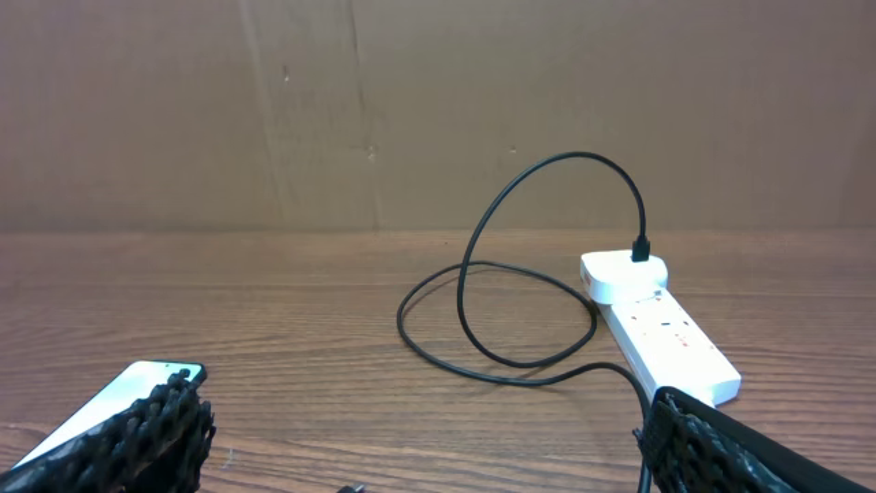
fingers to the phone at x=132, y=385 forward along the approach axis ... 8.4 inches
end effector approach distance the white plug at x=674, y=356 ... 7.7 inches
the phone at x=132, y=385 lateral offset from jaws ... 10.0 inches left
